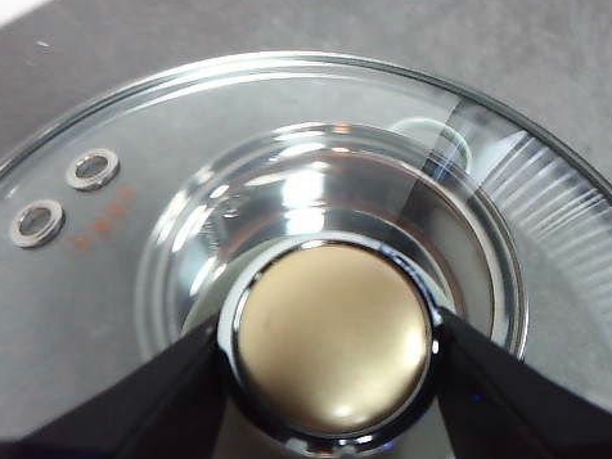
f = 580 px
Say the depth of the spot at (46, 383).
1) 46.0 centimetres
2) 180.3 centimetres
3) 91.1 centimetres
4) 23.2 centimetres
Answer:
1
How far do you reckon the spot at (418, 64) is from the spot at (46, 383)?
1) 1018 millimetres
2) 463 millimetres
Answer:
2
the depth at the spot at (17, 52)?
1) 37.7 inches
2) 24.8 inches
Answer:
2
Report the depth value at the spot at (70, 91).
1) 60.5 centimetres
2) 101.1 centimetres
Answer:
1
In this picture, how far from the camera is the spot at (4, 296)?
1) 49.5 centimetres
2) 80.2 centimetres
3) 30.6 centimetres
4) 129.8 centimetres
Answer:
1
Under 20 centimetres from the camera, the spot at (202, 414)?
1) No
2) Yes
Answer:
2
